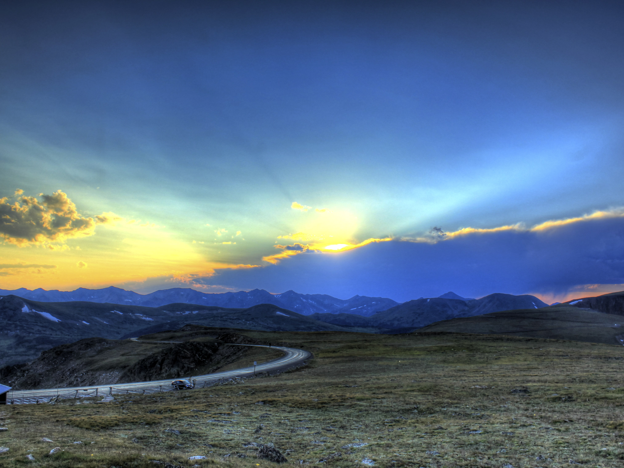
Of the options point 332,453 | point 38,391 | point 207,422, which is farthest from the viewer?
point 38,391

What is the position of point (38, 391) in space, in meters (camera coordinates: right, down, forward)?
(-40.47, 23.55, 49.13)

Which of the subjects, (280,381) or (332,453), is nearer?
(332,453)

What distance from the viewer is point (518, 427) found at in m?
20.5

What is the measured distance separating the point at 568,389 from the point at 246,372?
48.3m

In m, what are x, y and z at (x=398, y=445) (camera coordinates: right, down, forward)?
(4.85, 11.88, 18.17)

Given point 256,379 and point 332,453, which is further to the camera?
point 256,379

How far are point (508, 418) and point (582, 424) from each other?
4.18m

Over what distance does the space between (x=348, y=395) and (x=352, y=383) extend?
954cm

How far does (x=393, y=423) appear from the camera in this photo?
23668mm

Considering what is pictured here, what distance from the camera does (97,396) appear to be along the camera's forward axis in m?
42.5

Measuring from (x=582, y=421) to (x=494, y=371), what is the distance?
91.5ft

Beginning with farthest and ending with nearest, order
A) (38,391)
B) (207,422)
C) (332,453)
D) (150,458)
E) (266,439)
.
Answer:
(38,391)
(207,422)
(266,439)
(332,453)
(150,458)

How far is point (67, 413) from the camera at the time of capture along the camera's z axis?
2977 cm

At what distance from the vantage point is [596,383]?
3300 cm

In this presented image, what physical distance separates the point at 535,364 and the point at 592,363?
9.42 metres

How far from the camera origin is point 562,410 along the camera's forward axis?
24.0 m

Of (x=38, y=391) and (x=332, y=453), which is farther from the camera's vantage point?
(x=38, y=391)

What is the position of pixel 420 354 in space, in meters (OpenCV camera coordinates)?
(26.39, 29.48, 78.83)

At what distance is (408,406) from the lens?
28.2 m

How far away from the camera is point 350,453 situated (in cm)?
1722

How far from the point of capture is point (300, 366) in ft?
217

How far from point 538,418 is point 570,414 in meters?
2.54
